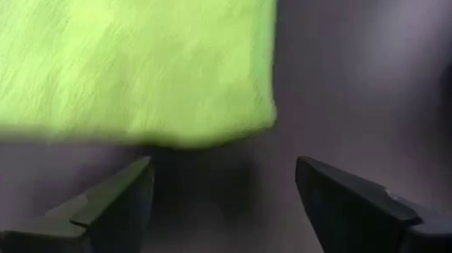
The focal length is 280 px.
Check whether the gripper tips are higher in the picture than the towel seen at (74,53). No
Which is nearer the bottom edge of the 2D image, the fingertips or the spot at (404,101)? The fingertips
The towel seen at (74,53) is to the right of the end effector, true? No
